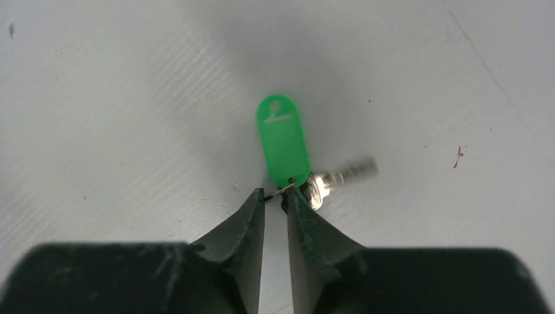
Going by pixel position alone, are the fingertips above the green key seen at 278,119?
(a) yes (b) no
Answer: b
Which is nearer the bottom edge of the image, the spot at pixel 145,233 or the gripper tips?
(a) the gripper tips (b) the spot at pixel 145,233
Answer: b
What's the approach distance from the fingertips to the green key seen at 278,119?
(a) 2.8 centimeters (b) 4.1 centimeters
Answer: a
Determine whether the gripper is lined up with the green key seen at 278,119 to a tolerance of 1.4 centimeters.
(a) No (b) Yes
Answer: a
